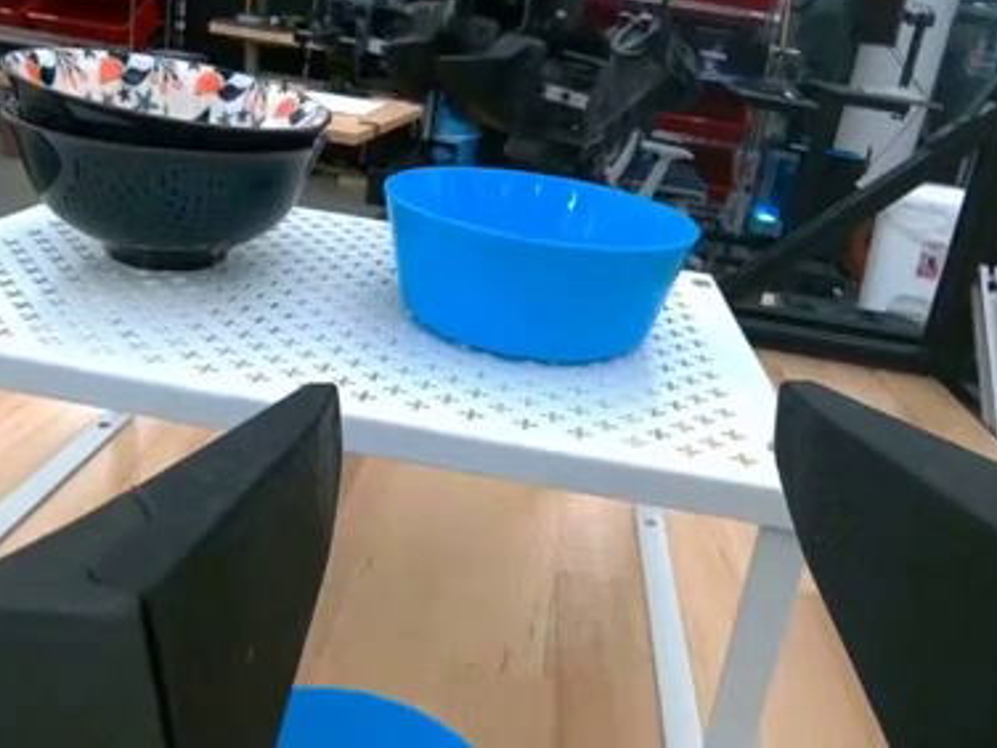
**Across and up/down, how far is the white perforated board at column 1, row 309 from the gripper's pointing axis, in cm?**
left by 16.6 and down by 4.6

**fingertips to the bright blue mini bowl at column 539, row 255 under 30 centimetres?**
yes

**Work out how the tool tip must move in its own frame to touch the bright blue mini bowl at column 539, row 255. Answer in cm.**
right by 0.5, down by 3.1 and forward by 16.2

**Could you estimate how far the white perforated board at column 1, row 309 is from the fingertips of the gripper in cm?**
23.1

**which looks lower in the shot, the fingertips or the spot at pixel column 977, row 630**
the spot at pixel column 977, row 630

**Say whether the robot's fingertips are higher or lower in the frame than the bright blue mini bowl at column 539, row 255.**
lower

